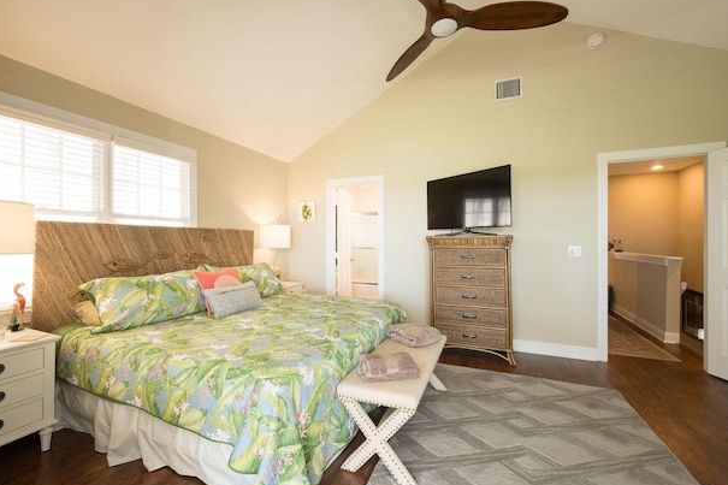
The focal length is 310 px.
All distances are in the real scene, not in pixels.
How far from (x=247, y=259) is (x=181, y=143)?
1.49 metres

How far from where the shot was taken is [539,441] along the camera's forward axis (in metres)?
1.91

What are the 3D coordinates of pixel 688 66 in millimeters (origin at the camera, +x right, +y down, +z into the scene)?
(3078, -1669, 2956)

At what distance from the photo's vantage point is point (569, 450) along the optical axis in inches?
71.8

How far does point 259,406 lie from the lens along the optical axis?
1314 mm

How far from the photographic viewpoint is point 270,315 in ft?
7.98

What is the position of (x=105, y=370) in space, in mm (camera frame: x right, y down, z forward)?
(-1488, 731, 1755)

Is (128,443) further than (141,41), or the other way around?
(141,41)

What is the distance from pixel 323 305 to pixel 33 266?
2103mm

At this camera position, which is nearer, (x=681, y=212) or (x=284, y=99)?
(x=284, y=99)

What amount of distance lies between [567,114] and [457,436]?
11.0ft

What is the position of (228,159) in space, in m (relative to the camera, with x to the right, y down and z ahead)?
(-1.67, -1.02, 3.74)

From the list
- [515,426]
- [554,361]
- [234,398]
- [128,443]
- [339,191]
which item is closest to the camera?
[234,398]

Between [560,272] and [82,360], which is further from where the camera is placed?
[560,272]

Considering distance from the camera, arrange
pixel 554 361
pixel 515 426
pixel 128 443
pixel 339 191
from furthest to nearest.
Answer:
pixel 339 191 → pixel 554 361 → pixel 515 426 → pixel 128 443

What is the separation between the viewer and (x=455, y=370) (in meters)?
3.00

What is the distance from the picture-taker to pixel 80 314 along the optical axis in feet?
7.10

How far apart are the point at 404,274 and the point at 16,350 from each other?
342cm

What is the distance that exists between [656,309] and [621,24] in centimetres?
340

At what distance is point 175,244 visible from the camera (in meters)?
3.00

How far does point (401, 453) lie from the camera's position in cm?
182

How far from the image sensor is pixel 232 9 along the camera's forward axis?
2324mm

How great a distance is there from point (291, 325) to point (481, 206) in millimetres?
2441
